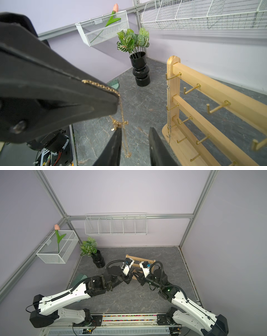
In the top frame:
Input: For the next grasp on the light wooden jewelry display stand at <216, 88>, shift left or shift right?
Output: Right
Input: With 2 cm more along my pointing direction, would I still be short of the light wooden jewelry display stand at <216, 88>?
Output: Yes
